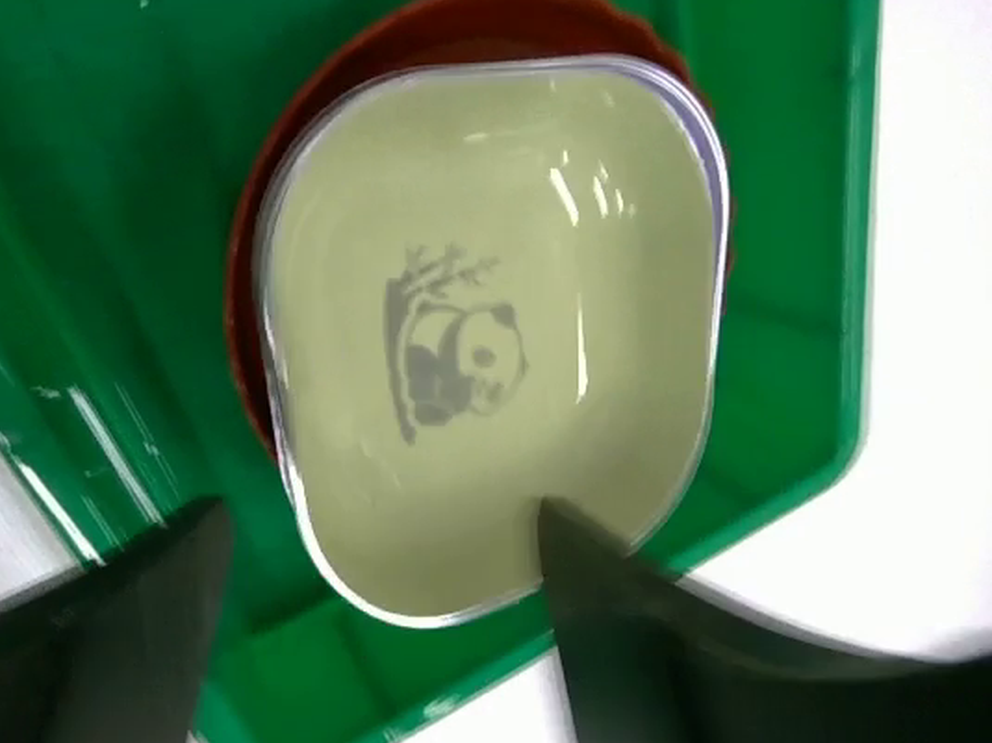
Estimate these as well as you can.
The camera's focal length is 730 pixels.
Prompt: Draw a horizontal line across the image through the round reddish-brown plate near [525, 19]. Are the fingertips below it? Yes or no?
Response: yes

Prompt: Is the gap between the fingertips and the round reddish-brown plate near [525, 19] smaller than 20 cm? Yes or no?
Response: yes

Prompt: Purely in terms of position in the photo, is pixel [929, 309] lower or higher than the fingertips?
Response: higher

